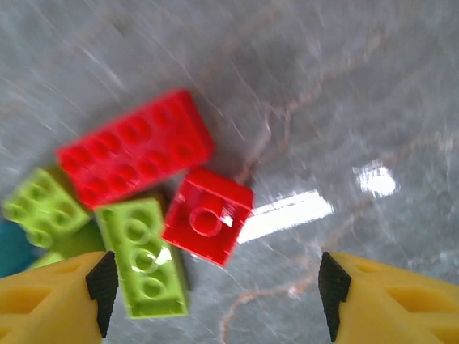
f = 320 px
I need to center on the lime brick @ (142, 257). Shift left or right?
Hmm, left.

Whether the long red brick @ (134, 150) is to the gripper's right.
Nope.

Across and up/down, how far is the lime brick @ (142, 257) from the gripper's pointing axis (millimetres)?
You'd move 37 mm to the left and 46 mm down.

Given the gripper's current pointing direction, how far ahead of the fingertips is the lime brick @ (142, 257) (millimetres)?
49 mm more.

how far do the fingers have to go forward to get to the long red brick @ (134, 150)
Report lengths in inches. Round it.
Roughly 2 in.

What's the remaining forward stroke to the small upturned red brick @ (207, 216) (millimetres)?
I'd say 43 mm.

